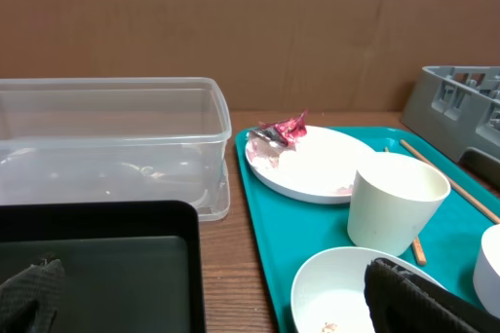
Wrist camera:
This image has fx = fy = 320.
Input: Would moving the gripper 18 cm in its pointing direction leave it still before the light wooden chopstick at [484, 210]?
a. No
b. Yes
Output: b
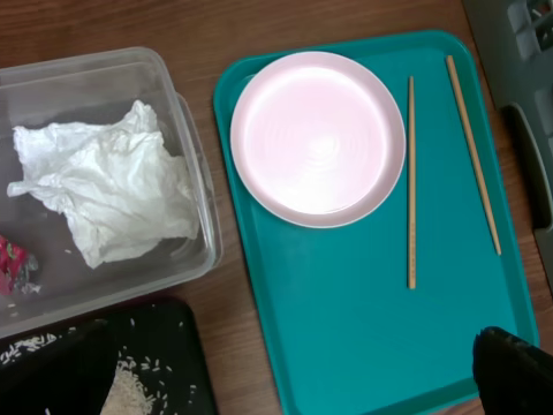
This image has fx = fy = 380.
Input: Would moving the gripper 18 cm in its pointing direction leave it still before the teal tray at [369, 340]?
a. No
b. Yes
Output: b
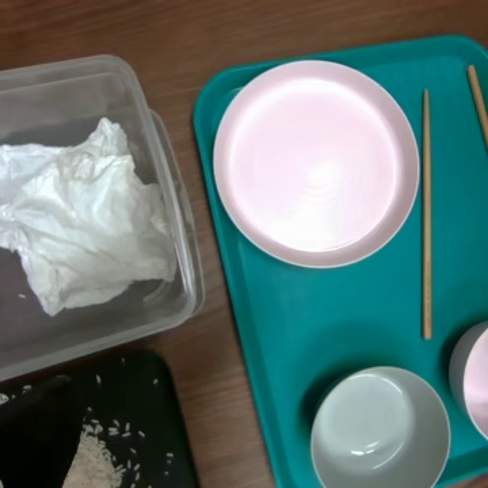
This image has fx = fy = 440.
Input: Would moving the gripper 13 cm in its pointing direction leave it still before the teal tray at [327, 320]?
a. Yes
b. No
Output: a
